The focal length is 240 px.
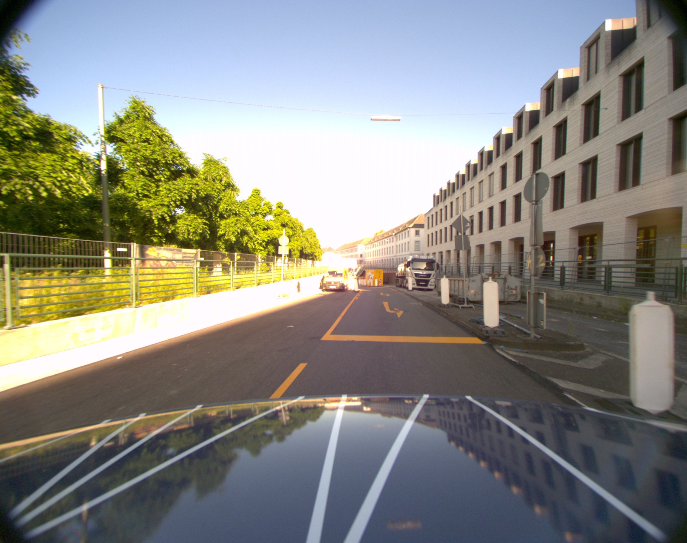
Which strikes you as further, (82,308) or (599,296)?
(599,296)

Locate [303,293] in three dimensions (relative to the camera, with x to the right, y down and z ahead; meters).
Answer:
(-3.32, 1.54, 19.21)

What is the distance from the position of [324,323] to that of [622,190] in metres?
17.7

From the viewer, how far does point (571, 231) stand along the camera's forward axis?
16.2 metres

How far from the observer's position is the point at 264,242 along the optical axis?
27.0 m

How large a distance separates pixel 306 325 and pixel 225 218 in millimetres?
18332

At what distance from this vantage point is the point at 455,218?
37444 millimetres

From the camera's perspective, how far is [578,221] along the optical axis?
15588 millimetres

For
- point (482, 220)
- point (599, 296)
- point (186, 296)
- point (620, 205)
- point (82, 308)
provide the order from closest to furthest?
point (82, 308)
point (186, 296)
point (599, 296)
point (620, 205)
point (482, 220)

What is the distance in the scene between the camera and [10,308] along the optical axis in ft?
12.9

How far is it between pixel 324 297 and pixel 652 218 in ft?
62.8

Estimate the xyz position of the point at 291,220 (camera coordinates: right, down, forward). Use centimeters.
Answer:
(-760, -765, 3426)

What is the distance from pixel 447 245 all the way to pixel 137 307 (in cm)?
4178

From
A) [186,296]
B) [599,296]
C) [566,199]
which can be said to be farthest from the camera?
[566,199]

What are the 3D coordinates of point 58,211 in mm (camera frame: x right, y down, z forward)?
(-17006, -3701, 14349)

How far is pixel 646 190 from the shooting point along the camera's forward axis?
11666 millimetres

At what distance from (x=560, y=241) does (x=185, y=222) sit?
81.8ft

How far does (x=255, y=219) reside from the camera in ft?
88.4

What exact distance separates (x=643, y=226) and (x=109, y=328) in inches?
987

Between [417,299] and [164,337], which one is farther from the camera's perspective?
[417,299]

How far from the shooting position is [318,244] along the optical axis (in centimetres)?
5540

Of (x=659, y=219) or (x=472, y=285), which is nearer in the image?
(x=472, y=285)

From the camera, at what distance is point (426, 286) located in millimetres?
22996
